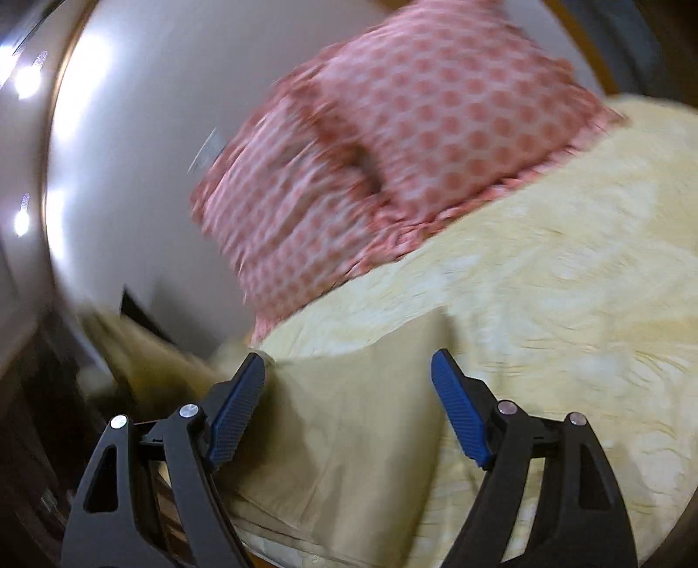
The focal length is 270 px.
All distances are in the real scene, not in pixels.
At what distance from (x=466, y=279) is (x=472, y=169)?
204 mm

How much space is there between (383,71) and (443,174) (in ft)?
0.67

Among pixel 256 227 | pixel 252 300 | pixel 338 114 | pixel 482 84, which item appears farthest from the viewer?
pixel 252 300

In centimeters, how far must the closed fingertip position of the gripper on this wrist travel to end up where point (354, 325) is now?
22.4

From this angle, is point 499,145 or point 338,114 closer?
point 499,145

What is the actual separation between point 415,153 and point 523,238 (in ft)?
0.77

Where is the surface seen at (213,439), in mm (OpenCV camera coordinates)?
(-40, 46, 63)

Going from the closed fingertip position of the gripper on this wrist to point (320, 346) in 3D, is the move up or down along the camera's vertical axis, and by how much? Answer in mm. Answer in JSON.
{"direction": "down", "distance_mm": 50}

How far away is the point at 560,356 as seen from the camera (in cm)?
11.3

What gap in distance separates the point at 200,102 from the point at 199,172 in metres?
0.21

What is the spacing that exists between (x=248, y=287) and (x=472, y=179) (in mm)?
560

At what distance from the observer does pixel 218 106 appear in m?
0.53

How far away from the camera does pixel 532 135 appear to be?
0.27 meters

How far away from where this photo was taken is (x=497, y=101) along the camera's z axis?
0.895ft

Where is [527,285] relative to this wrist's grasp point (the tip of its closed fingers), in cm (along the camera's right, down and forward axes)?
(13.7, -3.7, 4.5)

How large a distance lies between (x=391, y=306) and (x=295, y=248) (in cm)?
29.6

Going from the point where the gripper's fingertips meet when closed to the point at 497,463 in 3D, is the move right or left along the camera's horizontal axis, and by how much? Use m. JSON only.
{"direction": "right", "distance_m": 0.036}

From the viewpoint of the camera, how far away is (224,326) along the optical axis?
0.98 meters

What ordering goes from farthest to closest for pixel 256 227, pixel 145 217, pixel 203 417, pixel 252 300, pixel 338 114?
1. pixel 145 217
2. pixel 252 300
3. pixel 256 227
4. pixel 338 114
5. pixel 203 417

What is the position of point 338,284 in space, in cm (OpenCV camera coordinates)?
(-2.1, -0.4, 53.6)

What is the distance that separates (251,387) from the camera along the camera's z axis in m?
0.10

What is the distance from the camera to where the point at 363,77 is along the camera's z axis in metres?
0.35

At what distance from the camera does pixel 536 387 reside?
11.3 cm

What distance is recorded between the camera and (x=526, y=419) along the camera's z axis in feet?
0.20

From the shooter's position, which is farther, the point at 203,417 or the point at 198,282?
the point at 198,282

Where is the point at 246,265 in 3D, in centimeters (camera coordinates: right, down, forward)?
(-25.6, -5.1, 63.2)

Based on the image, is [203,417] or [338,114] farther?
[338,114]
